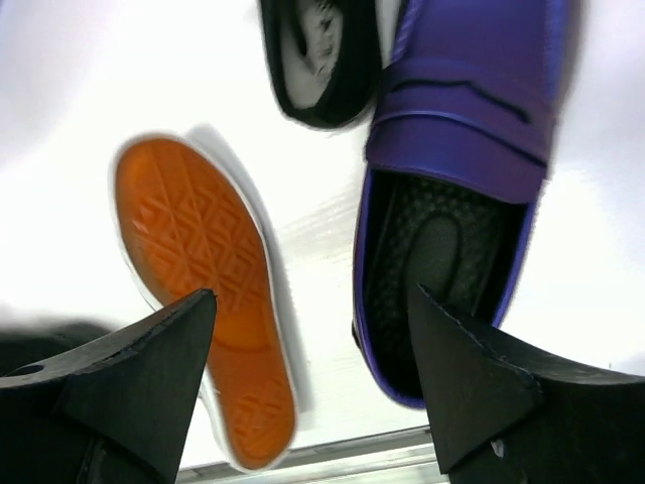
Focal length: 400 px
Please report the left/right offset of the glossy purple loafer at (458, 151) from the gripper. right by 6.2 centimetres
How far does the hand have to reach forward to get level with the glossy purple loafer? 5.7 centimetres
